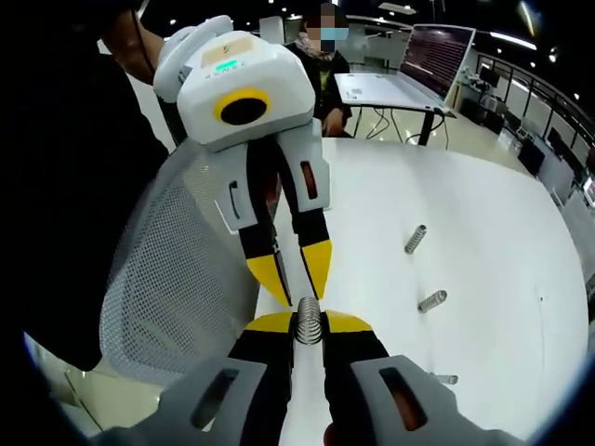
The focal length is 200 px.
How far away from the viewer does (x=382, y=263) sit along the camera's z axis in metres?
0.27

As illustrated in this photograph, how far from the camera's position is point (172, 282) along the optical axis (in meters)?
0.20

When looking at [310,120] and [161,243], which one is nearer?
[310,120]

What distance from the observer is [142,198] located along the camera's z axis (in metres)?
0.17

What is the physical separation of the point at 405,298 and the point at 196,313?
0.942 ft

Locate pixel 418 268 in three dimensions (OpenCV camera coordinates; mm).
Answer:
(170, 62, 255)

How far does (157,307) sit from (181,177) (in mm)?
176

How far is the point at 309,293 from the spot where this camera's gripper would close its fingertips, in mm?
128

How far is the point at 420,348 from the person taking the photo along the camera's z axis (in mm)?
185

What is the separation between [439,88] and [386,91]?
0.14 meters

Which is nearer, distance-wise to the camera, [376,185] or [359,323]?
[359,323]

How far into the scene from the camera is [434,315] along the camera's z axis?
0.686 feet

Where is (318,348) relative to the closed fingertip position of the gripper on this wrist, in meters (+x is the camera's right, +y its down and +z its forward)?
(0.012, 0.085, 0.079)

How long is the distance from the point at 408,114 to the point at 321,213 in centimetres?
336.8

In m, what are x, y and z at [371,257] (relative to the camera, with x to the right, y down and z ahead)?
(0.097, 0.045, 0.275)

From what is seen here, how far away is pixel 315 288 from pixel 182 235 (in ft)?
0.66

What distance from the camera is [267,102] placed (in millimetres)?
77

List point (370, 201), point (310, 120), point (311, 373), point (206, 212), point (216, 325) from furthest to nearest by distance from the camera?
point (370, 201), point (206, 212), point (216, 325), point (311, 373), point (310, 120)

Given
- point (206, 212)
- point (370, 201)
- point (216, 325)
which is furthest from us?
point (370, 201)

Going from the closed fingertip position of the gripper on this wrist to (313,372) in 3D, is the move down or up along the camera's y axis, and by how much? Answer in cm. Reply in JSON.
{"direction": "down", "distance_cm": 10.9}

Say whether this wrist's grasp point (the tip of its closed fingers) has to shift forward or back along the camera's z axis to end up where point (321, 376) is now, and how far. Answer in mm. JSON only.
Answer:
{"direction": "forward", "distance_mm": 57}

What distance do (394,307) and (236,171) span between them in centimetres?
24.1

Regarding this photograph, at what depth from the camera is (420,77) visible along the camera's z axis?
1.185ft

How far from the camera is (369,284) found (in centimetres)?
25.0

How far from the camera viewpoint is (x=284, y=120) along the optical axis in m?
0.10

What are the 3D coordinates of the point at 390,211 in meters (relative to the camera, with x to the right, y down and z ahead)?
(0.150, -0.028, 0.326)

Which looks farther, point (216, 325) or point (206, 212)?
point (206, 212)
